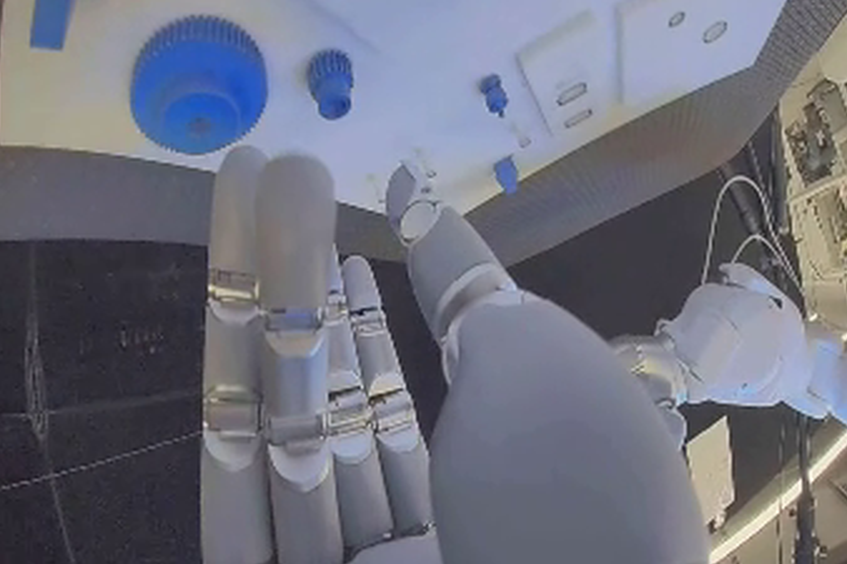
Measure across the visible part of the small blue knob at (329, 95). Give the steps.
Physical span: about 2.7 cm
Opposite edges: (329, 51), (329, 119)
Span in pixels = 119 - 51 = 68 px
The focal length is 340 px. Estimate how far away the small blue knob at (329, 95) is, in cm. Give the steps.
Distance = focal length * physical span / span in pixels = 340 * 2.7 / 68 = 13.5 cm
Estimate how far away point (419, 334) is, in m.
1.05
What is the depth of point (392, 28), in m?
0.13
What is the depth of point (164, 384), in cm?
48.8
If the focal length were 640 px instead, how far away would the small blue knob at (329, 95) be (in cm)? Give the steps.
Distance = focal length * physical span / span in pixels = 640 * 2.7 / 68 = 25.4 cm
